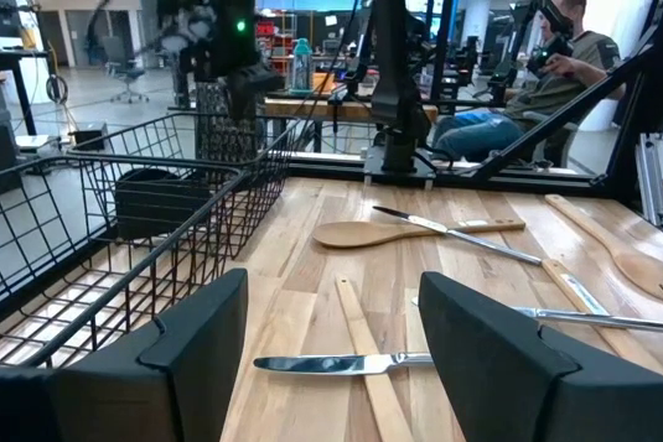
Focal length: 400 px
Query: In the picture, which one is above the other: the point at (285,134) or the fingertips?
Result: the point at (285,134)
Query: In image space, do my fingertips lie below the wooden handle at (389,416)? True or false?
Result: false
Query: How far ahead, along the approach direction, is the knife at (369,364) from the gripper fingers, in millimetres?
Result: ~161 mm
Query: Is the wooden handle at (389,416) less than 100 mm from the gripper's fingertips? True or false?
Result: false
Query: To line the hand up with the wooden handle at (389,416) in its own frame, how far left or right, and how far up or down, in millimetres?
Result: right 50 mm / down 158 mm
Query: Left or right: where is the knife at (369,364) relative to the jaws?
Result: right
